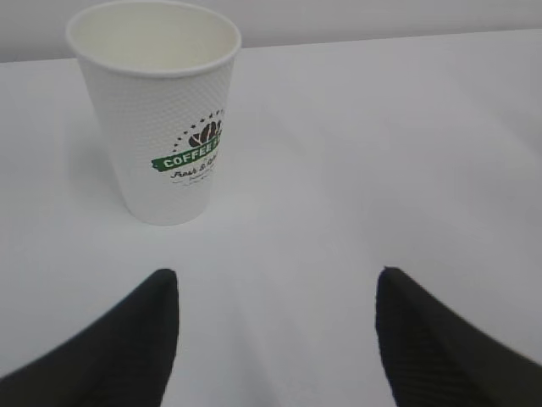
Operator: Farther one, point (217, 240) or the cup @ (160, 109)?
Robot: Point (217, 240).
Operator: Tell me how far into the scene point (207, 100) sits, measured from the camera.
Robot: Approx. 20.7 centimeters.
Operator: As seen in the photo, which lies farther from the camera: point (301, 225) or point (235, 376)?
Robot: Point (301, 225).
